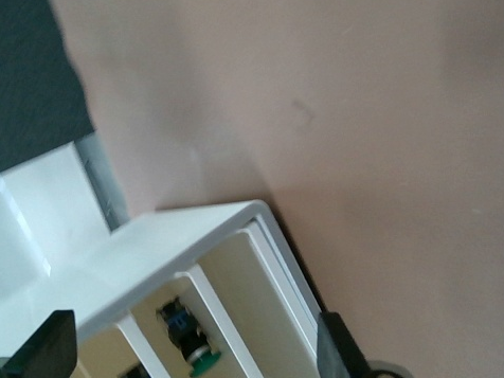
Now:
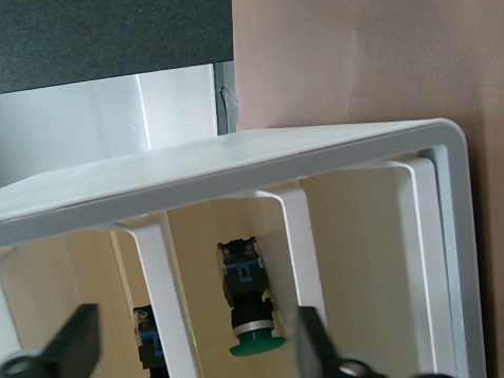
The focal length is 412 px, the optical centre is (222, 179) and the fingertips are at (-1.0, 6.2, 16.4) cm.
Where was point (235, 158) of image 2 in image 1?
[155, 258]
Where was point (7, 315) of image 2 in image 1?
out of view
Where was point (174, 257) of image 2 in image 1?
[143, 330]
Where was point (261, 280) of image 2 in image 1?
[192, 322]
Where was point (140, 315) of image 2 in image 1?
out of view
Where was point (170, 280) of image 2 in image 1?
[148, 345]
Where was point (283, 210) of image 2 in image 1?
[191, 279]
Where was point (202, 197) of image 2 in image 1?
[149, 290]
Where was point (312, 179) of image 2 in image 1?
[201, 256]
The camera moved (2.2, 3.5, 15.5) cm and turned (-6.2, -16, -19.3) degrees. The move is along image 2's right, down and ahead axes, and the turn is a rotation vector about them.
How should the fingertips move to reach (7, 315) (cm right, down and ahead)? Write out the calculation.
In image 1: out of view, so can't triangulate
Depth by eye ≈ 16.6 cm
Right of the camera = (x - centre x) · depth / focal length = (7 - 222) · 16.6 / 412 = -8.7 cm
Down from the camera = (y - centre y) · depth / focal length = (315 - 179) · 16.6 / 412 = 5.5 cm
From the fingertips = (right, down, depth) - fingertips = (-8.7, 5.5, 16.6) - (-1.0, 6.2, 16.4) = (-7.7, -0.7, 0.2) cm
Between the fingers? no
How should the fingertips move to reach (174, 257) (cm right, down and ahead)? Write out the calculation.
In image 1: (143, 330)
Lens distortion: small
With the camera's turn undone = (143, 330) rotated by (6.2, 16, 19.3) degrees = (222, 265)
Parallax in x = 222 - 174 = 48 px
Pixels from centre = 222 - 222 = 0 px
Depth = (focal length · move right - pixels from centre · move ahead) / parallax = (412 · 2.2 - 0 · 15.5) / 48 = (906.4 - 0) / 48 = 906.4 / 48 = 18.9 cm
Right of the camera = (x - centre x) · depth / focal length = (174 - 222) · 18.9 / 412 = -2.2 cm
Down from the camera = (y - centre y) · depth / focal length = (257 - 179) · 18.9 / 412 = 3.6 cm
From the fingertips = (right, down, depth) - fingertips = (-2.2, 3.6, 18.9) - (-1.0, 6.2, 16.4) = (-1.2, -2.6, 2.5) cm
Between the fingers? no
